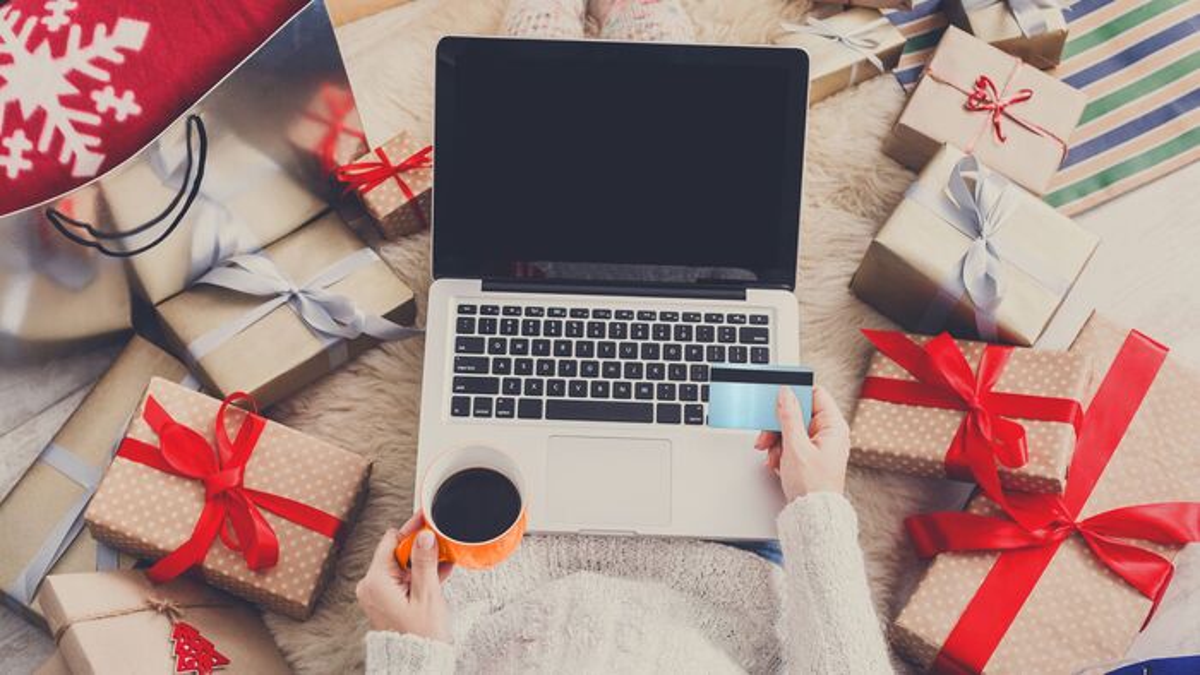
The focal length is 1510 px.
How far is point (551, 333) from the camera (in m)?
1.315
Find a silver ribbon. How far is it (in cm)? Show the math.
Location: (300, 300)
Edges: (196, 281), (424, 331)
Size in the image = √((424 - 196)² + (331 - 281)²) = 233 px
True size ≈ 21.0 cm
Distance from the camera = focal length · true size / size in the image = 1510 · 21.0 / 233 = 136.1 cm
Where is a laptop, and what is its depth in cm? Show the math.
Location: (612, 271)
Edges: (612, 45), (612, 531)
Size in the image = 531 - 45 = 486 px
True size ≈ 41.5 cm
Distance from the camera = focal length · true size / size in the image = 1510 · 41.5 / 486 = 128.9 cm
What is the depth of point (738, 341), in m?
1.311
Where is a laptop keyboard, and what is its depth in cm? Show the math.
Location: (595, 362)
Edges: (455, 365), (770, 355)
Size in the image = √((770 - 455)² + (365 - 355)²) = 315 px
True size ≈ 27.3 cm
Distance from the camera = focal length · true size / size in the image = 1510 · 27.3 / 315 = 130.9 cm
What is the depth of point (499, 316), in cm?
131.4
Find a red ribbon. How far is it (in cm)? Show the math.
Location: (220, 490)
Edges: (144, 408), (278, 559)
Size in the image = √((278 - 144)² + (559 - 408)²) = 202 px
True size ≈ 17.2 cm
Distance from the camera = focal length · true size / size in the image = 1510 · 17.2 / 202 = 128.6 cm
